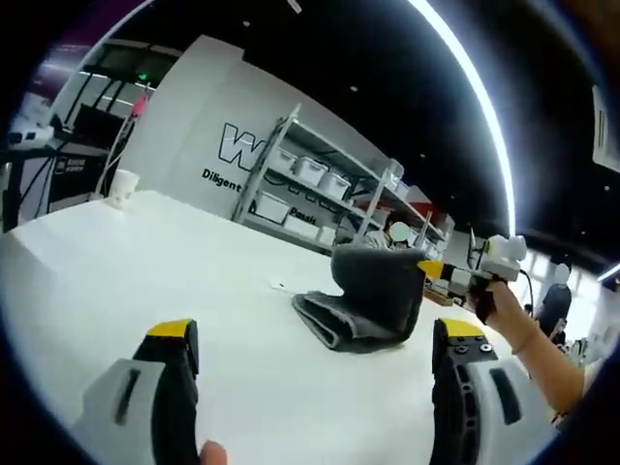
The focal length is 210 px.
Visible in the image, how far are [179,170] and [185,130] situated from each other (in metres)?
0.48

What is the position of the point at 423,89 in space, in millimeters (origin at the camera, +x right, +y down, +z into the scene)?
(1228, -1609, 1631)

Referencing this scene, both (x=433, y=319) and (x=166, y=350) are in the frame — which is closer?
(x=166, y=350)

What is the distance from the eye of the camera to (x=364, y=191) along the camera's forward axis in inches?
131.75

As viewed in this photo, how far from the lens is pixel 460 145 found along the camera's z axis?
222.7 cm

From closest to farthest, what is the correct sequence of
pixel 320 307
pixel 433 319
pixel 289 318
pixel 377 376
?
pixel 377 376, pixel 289 318, pixel 320 307, pixel 433 319

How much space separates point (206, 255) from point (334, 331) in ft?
0.94

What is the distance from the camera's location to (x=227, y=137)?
2173 millimetres

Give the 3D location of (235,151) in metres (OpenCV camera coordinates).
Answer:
(-0.982, -1.016, 2.286)

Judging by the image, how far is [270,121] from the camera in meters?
2.39

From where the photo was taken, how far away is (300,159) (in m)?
2.19

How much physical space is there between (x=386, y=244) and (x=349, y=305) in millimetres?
1559

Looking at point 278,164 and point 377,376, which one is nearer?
point 377,376

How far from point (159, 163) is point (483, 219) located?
6536 mm

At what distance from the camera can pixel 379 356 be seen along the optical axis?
262mm

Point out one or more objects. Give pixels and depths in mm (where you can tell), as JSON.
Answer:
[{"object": "white worktop", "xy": [116, 261]}, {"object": "dark grey towel", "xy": [363, 296], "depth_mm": 351}]

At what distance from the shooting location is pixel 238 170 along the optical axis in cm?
236.6

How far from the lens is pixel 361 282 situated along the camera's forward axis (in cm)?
35.0
